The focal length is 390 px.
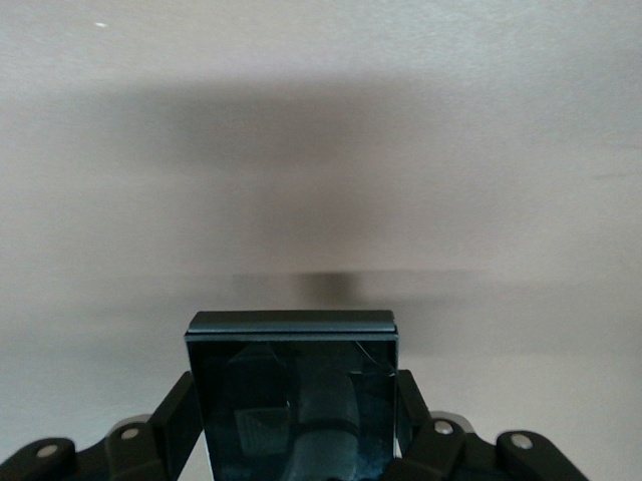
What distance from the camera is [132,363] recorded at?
203 millimetres

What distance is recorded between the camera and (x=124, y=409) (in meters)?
0.218

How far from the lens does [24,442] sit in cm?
23.5

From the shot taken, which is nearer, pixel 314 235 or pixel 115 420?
pixel 314 235

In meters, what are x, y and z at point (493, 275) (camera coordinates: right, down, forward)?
(0.074, 0.014, 0.168)

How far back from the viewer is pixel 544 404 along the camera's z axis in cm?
19.3

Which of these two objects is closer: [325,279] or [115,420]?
[325,279]

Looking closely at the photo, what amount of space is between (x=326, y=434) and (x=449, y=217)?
0.314 feet

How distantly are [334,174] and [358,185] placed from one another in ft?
0.035

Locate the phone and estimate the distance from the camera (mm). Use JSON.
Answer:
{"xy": [291, 385], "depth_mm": 130}

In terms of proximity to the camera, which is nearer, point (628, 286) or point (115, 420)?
point (628, 286)

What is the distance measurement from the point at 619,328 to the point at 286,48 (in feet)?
0.609

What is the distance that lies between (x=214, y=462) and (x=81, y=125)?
0.467ft

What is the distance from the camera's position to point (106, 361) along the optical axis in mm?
204

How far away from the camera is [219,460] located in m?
0.144

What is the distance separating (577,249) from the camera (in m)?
0.160

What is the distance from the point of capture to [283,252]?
0.561 ft

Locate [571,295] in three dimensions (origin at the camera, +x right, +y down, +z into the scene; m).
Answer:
(0.109, 0.023, 0.168)
